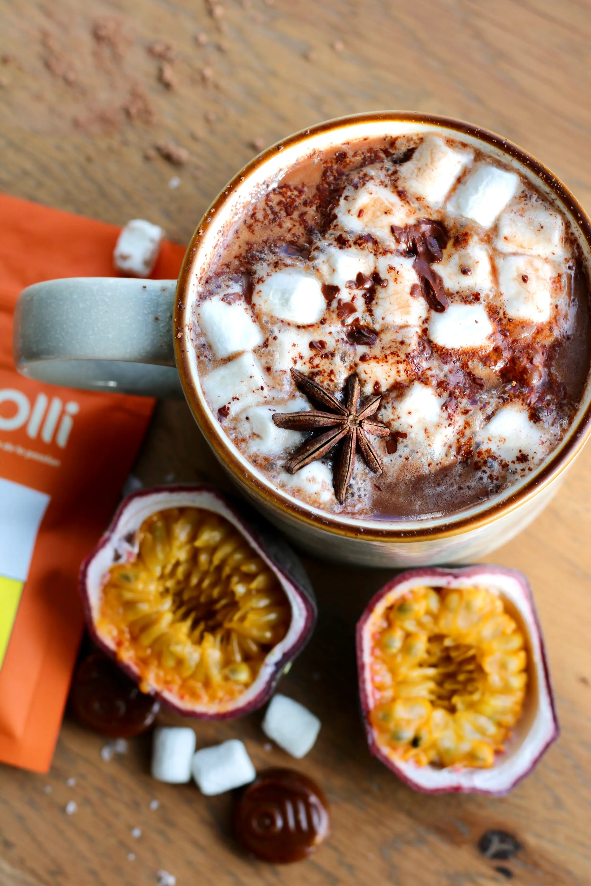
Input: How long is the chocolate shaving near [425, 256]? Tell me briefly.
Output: It measures roughly 1.9 centimetres.
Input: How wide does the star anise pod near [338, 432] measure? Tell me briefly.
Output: About 2.6 centimetres across.
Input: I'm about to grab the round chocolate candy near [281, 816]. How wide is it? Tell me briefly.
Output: That'd be about 2.4 centimetres.
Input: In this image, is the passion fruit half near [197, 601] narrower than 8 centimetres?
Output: Yes
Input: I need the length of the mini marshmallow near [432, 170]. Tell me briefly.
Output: It comes to about 1.6 centimetres.
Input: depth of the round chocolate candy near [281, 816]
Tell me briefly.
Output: I'd say 29.4 centimetres.
